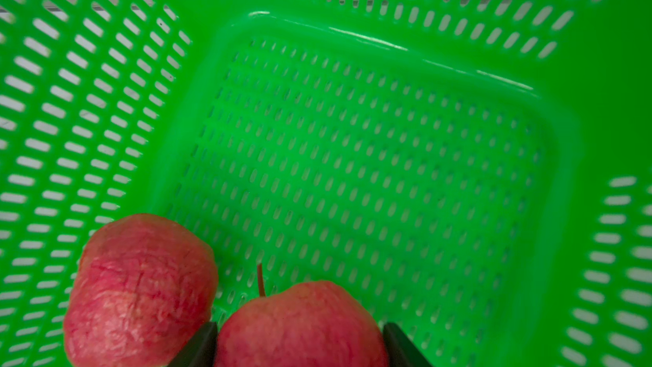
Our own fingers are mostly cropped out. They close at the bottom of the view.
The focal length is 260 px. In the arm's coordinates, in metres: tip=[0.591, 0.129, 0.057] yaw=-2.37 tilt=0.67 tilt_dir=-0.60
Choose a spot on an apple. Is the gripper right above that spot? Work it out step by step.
Apple: pixel (298, 358)
Spot straight below the gripper: (301, 343)
Gap right in the image: about 0.003 m
Gap up in the image: about 0.005 m, after correcting for the viewing angle (in raw pixels, the point is below the landing spot)
Image right, in the arm's axes = (cos(yaw), sin(yaw)) = (cos(-2.37), sin(-2.37)) = (-0.717, -0.697)
Image up, in the arm's axes = (-sin(yaw), cos(yaw)) = (0.697, -0.717)
Move = gap right * image right + gap up * image up = 0.003 * (-0.717, -0.697) + 0.005 * (0.697, -0.717) = (0.001, -0.006) m
New position = tip + move = (0.591, 0.129) + (0.001, -0.006) = (0.592, 0.123) m
Distance to move = sqrt(0.001^2 + (-0.006)^2) = 0.006 m
Lined up (within 0.02 m)? 0.006 < 0.02, so yes
